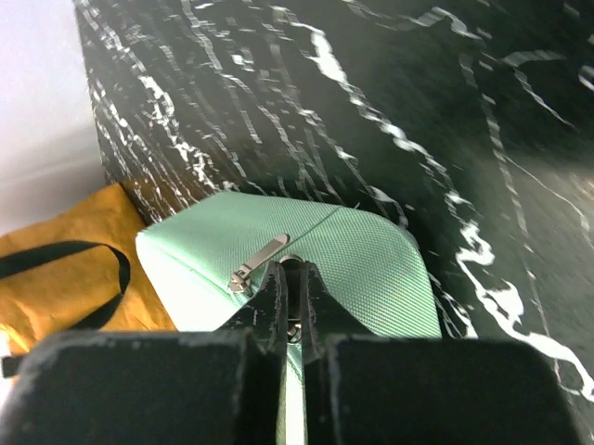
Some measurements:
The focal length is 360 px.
**Question:** What distance is the spot at pixel (88, 182) from the camera at in centimetres? Say it as you would aloud.
**Answer:** seventy-six centimetres

**Question:** What's the camera's distance to the spot at pixel (516, 267) in centimetres? Say it as you would aloud.
**Answer:** seventeen centimetres

**Question:** Tell me how far into the scene the spot at pixel (535, 258) sits, measured from the camera. In centimetres, please. Say it as you would aloud.
**Answer:** sixteen centimetres

**Question:** Depth-wise, which is further back, the spot at pixel (125, 141) or the spot at pixel (106, 208)?
**Answer:** the spot at pixel (106, 208)

**Question:** What's the range from the camera to the spot at pixel (223, 165) in centimetres? Say it as you would aloud.
**Answer:** thirty-four centimetres

